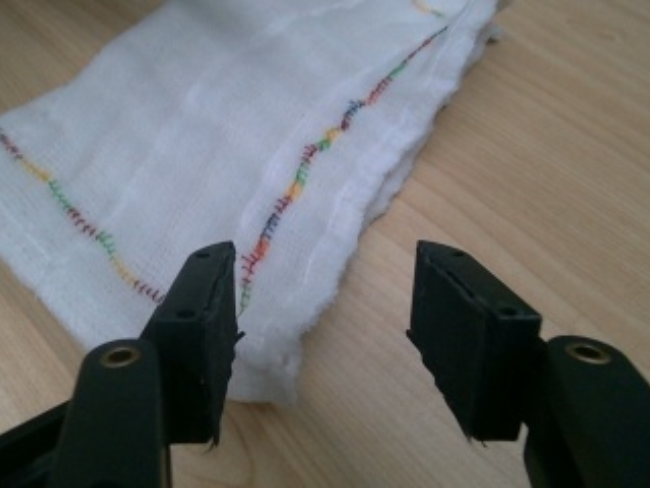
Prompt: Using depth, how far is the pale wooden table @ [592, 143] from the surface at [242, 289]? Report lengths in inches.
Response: 7.2

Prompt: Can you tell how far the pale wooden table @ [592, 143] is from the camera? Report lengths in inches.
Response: 8.8

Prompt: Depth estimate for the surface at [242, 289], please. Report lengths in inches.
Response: 5.9

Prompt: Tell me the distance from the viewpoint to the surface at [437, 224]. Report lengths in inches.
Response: 7.3

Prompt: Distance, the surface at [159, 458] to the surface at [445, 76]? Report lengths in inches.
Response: 8.2

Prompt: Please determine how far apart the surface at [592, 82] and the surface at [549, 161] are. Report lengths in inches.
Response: 2.8

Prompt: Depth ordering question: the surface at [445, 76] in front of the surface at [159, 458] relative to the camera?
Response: no

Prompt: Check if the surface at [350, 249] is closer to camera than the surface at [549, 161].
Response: yes

